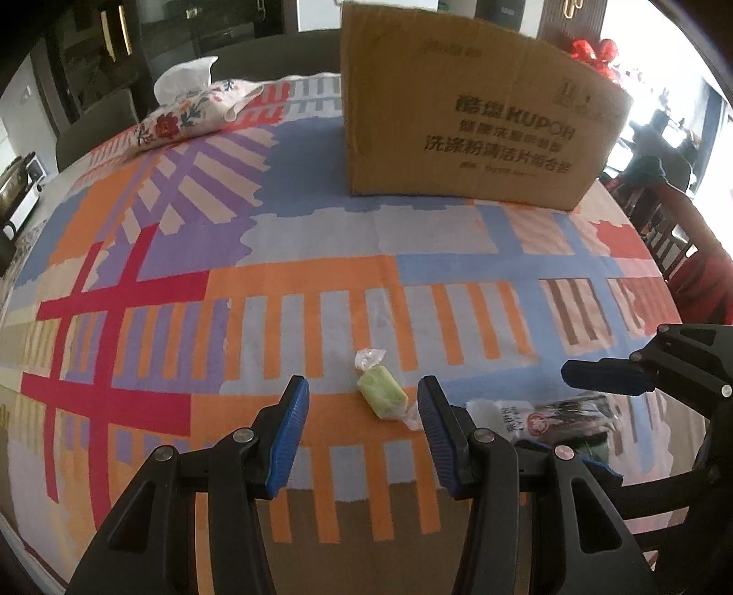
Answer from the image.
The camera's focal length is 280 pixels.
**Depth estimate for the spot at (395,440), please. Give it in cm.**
12.8 centimetres

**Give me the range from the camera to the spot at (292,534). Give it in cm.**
10.3 centimetres

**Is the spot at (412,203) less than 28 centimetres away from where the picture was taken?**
Yes

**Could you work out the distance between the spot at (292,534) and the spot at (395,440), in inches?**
2.8 inches

